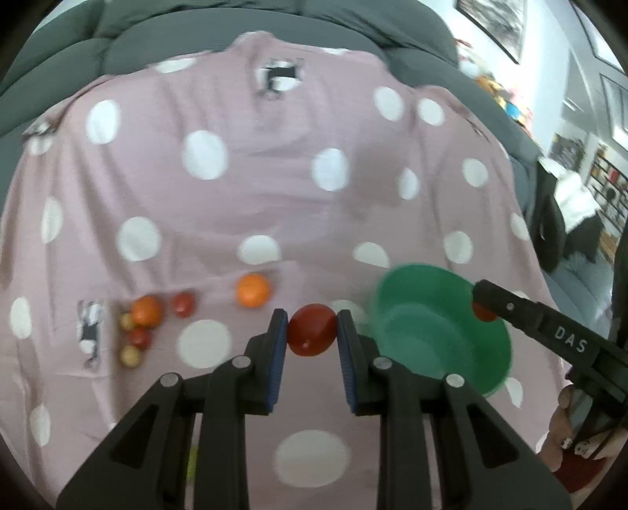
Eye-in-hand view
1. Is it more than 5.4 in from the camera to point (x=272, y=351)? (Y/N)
N
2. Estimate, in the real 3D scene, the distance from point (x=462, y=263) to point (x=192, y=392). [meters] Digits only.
0.504
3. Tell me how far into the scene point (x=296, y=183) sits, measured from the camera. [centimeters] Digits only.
36.2
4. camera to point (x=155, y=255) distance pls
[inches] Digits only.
11.5
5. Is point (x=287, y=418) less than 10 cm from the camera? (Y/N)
N
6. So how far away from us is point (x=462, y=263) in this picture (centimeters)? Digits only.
42.9
